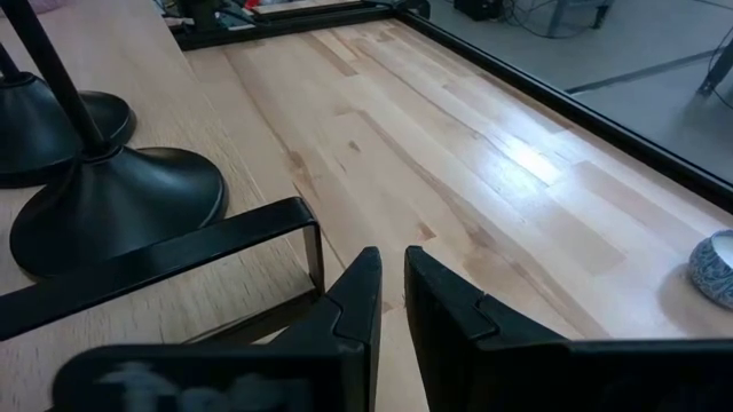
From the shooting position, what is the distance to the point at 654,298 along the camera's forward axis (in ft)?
0.95

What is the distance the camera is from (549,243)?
327 millimetres

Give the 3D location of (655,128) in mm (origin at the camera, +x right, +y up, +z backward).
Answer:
(1645, 428, -2084)

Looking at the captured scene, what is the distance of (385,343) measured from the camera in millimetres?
259

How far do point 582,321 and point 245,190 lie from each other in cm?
26.0

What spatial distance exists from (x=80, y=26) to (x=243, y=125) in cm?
18.8

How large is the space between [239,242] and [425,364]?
0.05 meters

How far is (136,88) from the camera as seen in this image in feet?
0.70

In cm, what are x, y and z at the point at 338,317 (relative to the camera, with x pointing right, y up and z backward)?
(-0.5, -2.0, -6.6)

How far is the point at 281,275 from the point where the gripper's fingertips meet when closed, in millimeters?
39

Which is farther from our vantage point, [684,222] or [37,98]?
[684,222]

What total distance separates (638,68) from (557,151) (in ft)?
9.58

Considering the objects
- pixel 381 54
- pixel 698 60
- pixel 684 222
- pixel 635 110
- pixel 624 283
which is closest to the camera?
pixel 624 283

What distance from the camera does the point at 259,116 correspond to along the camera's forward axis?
0.47m

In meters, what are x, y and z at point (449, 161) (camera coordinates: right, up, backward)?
(0.093, 0.047, -0.409)

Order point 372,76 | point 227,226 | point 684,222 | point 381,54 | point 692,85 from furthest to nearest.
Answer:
point 692,85, point 381,54, point 372,76, point 684,222, point 227,226

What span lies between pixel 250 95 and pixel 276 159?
0.509ft

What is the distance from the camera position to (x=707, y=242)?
289 millimetres

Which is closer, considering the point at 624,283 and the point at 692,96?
the point at 624,283

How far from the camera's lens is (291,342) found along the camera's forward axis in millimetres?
58

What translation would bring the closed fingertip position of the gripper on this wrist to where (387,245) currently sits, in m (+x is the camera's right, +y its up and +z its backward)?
(0.010, -0.016, -0.213)

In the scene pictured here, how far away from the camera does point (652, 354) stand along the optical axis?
0.03 meters

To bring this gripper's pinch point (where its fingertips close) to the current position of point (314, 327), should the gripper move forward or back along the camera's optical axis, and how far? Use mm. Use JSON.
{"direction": "back", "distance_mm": 46}

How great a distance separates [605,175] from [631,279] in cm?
14.1

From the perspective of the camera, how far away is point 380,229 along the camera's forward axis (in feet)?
1.10

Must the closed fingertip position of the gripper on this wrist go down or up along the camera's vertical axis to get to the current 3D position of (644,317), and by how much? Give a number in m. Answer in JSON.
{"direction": "down", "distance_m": 0.066}

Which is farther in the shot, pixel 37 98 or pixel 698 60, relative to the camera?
pixel 698 60
